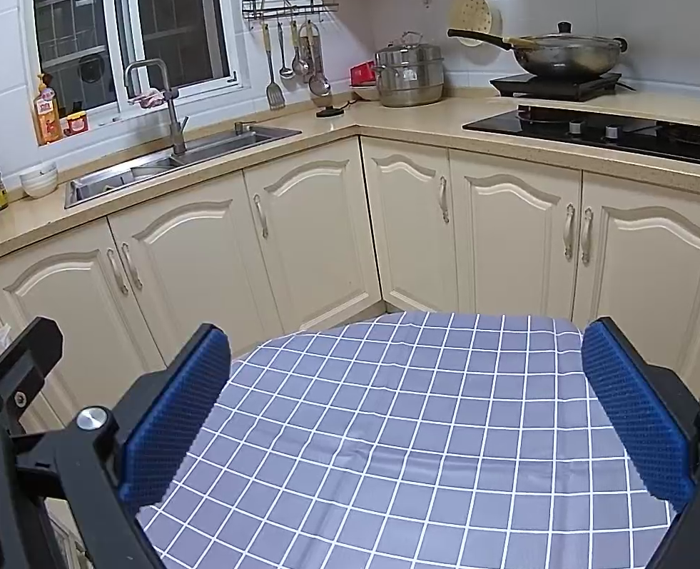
What's the depth to pixel (x=441, y=186) (cm)?
123.5
Compute the depth of pixel (x=394, y=34) in camera coordinates. Answer in cm.
182.3
Of pixel (x=632, y=82) and pixel (x=626, y=522), which is a longer way from the camera?
pixel (x=632, y=82)
Tell me how far into the scene pixel (x=408, y=175) sits, measured from the camera. Answer in cm.
132.7
Tell me the distance between the camera and pixel (x=218, y=486). Answer in cm.
39.2
Give me the direct distance from pixel (x=441, y=150) to pixel (x=632, y=82). Answer in cm.
69.6
If I drew a straight line from pixel (x=408, y=175) to pixel (x=441, y=186), how long would it be (cm)?
13.6
depth from camera for pixel (x=441, y=150)
Answer in cm.
117.5
